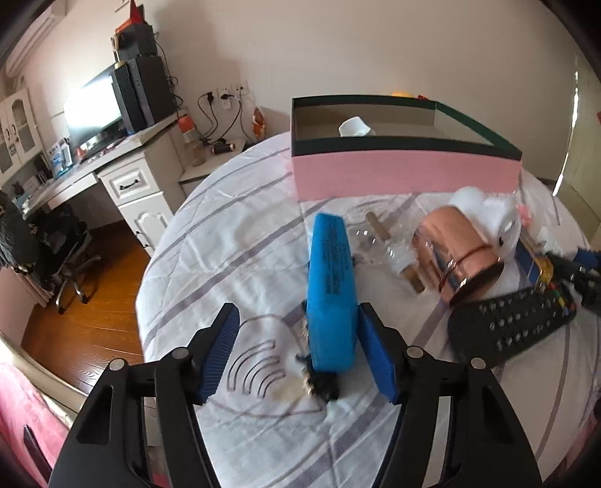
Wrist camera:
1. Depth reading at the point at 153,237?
approx. 1.005 metres
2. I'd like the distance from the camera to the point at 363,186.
approx. 0.202 metres
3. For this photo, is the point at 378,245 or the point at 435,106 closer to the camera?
the point at 378,245
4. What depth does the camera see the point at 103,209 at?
approx. 1.450 metres
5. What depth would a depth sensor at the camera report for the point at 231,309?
approx. 0.108 metres
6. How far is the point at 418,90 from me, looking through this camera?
approx. 1.015 metres
